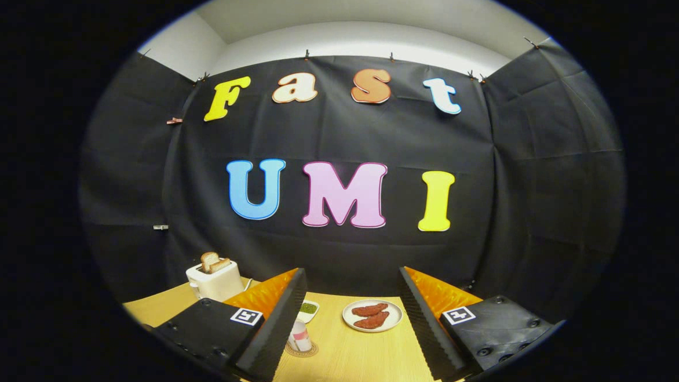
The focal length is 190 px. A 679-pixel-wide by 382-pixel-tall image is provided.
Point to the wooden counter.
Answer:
[356, 364]

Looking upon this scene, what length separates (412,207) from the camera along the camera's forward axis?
28.91 inches

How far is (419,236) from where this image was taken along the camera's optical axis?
72.2 centimetres

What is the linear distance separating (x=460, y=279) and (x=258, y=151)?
1.206m

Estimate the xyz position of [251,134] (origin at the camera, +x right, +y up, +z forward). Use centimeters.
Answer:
(-43.9, 31.8, 82.5)

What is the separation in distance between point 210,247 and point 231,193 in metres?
0.377

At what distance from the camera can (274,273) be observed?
2.524ft

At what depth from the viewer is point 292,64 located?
843 mm

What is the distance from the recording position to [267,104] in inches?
32.70

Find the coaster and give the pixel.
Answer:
(302,350)

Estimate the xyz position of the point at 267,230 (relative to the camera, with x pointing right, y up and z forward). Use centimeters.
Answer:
(-32.2, -20.1, 78.4)

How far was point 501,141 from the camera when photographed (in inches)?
26.40

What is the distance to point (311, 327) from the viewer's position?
1.354 ft

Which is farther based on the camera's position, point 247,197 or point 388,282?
point 247,197

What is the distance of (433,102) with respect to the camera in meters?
0.770

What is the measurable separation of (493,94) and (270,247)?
1511mm

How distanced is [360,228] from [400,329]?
475mm

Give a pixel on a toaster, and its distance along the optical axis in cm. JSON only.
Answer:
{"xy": [214, 279], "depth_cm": 45.5}
